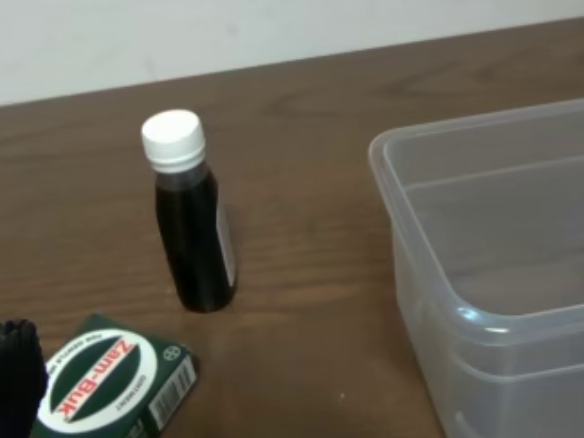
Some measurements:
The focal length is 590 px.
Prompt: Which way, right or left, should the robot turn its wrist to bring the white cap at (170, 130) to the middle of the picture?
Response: Left.

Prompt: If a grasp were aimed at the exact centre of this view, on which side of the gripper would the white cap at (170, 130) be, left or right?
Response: Left.

